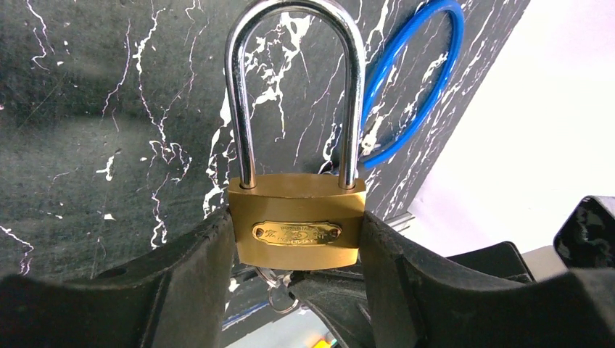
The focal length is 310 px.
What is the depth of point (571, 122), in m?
0.53
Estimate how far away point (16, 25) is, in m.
0.12
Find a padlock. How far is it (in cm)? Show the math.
Position in the image: (297, 212)
Edge pixels: (234, 135), (358, 134)
Apparent span = √((358 − 234)² + (135 − 134)²) = 124 px
True span ≈ 4.6 cm
Distance from the camera = focal length × true span ÷ apparent span = 310 × 4.6 ÷ 124 = 11.5 cm
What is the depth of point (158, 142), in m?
0.19
